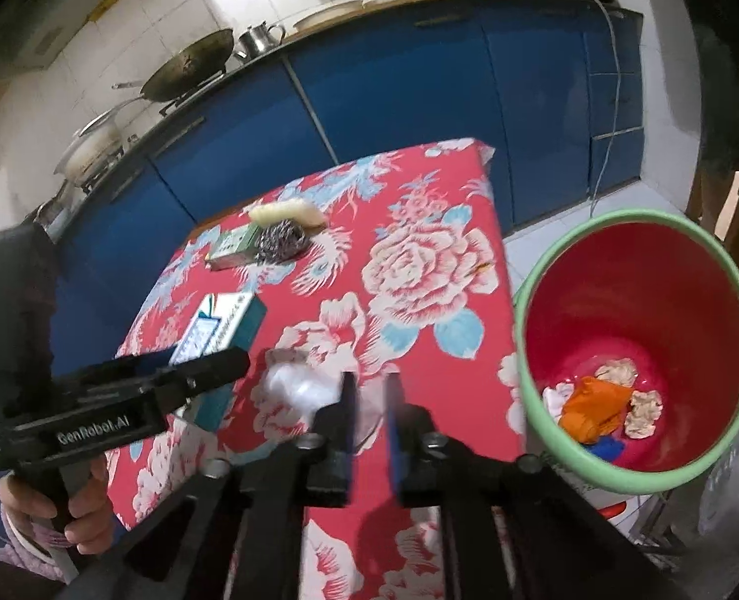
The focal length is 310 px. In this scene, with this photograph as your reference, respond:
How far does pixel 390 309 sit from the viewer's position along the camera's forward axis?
9.02 inches

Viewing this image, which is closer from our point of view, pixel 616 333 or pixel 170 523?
pixel 170 523

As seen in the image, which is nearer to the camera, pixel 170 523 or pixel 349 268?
pixel 170 523

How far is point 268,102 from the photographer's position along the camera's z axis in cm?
53.0

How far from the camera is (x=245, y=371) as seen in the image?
0.509 feet

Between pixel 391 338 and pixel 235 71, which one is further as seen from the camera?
pixel 235 71

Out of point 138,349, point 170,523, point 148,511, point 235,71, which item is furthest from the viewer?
point 235,71

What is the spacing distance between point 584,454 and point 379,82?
2.372 ft

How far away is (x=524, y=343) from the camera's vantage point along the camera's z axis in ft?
0.702

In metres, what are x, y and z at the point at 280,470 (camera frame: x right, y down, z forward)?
(-0.023, 0.044, 0.067)

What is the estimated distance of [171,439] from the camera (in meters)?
0.229

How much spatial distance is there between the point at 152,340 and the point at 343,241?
0.314 m

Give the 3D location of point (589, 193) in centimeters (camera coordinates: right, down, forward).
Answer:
(84.6, -41.3, 89.9)

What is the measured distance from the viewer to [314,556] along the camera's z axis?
0.428 ft

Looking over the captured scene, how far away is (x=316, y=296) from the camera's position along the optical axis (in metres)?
0.272

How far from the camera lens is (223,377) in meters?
0.142

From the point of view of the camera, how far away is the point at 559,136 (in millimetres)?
717

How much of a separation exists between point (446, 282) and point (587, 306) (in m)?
0.224

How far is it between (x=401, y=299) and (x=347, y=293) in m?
0.051

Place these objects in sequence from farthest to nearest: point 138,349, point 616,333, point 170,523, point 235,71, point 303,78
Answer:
point 303,78 → point 235,71 → point 138,349 → point 616,333 → point 170,523

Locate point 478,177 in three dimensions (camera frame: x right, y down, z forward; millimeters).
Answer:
(119, -135, 300)

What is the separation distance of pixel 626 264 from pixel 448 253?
214 mm

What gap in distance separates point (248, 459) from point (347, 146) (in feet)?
2.178
